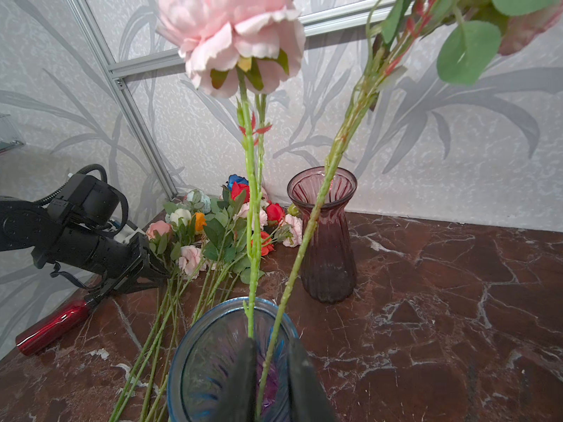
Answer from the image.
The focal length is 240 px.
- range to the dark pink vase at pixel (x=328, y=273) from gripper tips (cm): 31.4
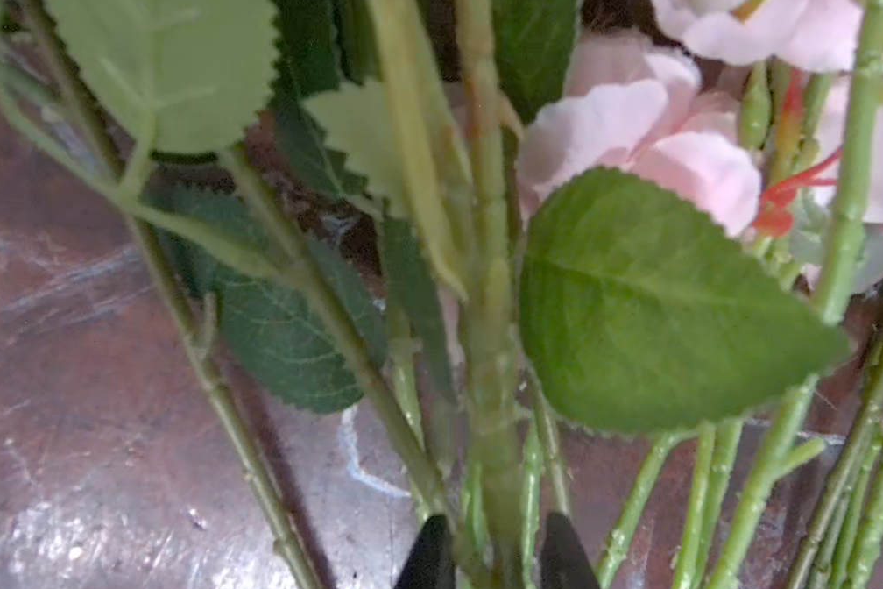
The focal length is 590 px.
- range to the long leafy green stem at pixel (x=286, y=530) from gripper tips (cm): 6.6
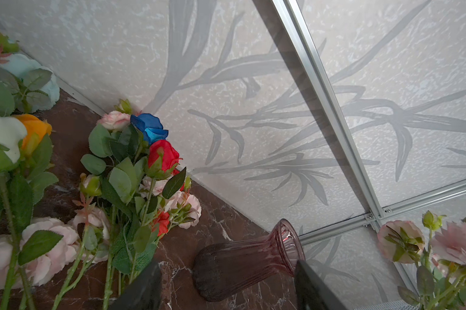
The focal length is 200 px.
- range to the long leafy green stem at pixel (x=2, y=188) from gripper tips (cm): 27.2
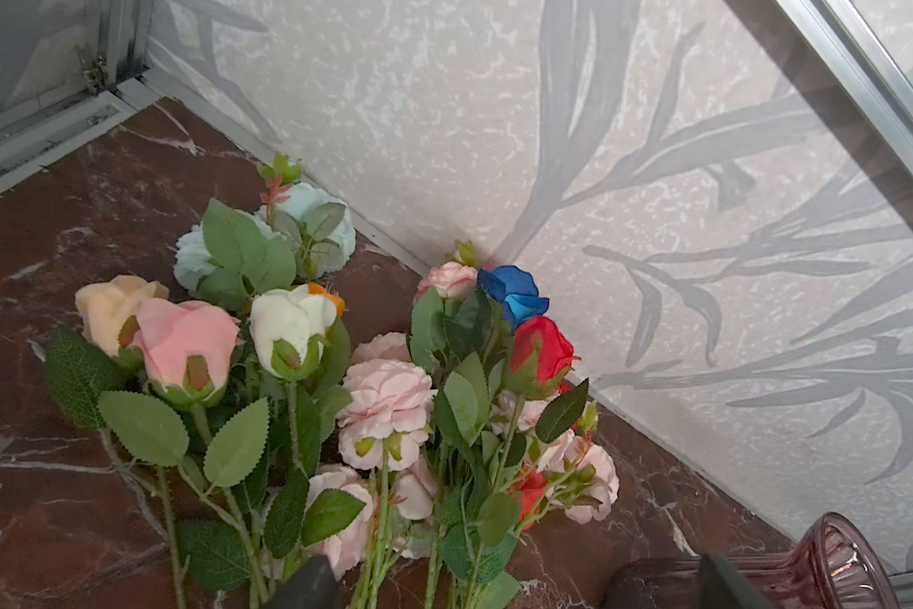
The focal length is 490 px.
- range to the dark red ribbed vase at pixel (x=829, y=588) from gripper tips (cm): 31.8
